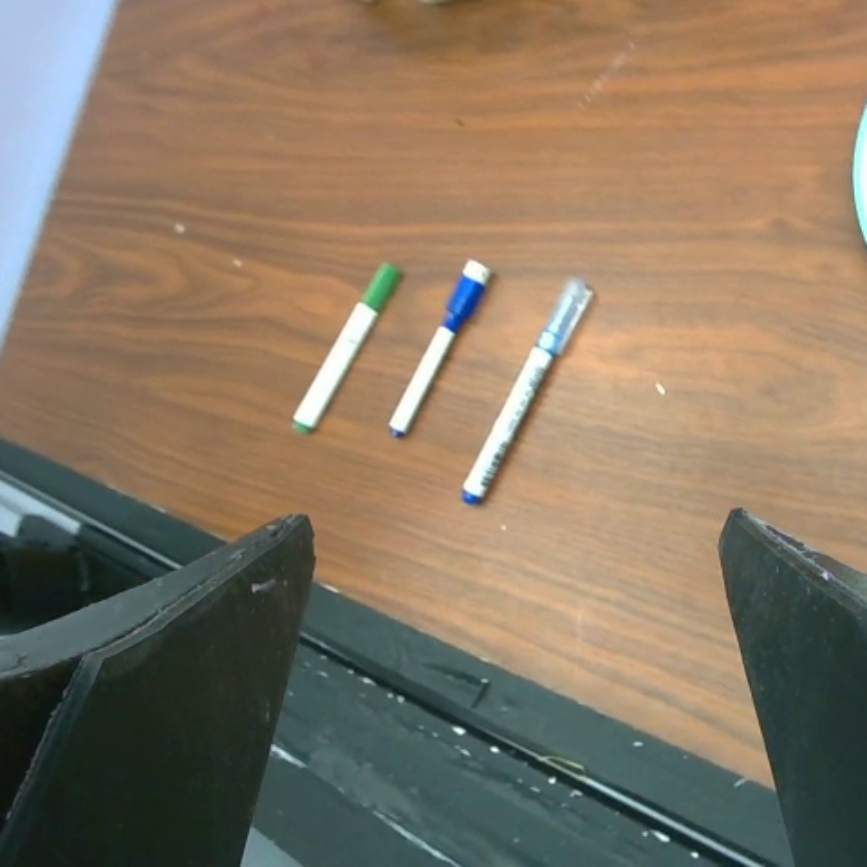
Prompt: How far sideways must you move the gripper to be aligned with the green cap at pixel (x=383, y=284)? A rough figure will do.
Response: 9 cm to the left.

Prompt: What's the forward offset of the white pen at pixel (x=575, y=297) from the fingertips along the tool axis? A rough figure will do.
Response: 22 cm.

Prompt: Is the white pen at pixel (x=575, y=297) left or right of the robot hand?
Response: Right.

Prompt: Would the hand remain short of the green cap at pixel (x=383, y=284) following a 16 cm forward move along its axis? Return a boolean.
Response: True

